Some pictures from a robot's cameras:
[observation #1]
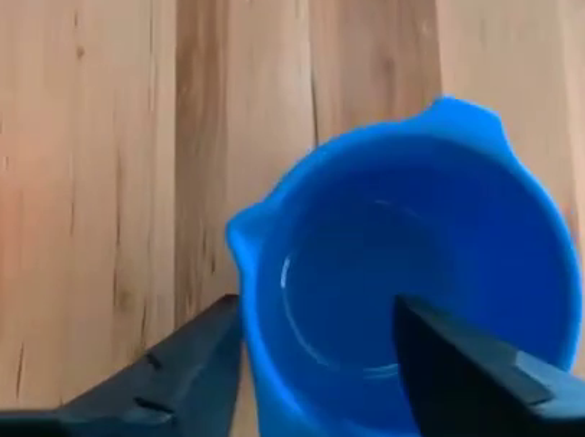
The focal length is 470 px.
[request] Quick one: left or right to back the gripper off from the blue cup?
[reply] left
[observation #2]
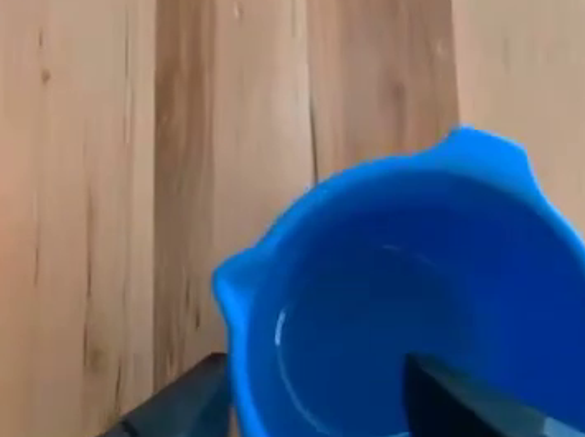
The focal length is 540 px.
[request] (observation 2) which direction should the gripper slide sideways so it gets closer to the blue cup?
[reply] right
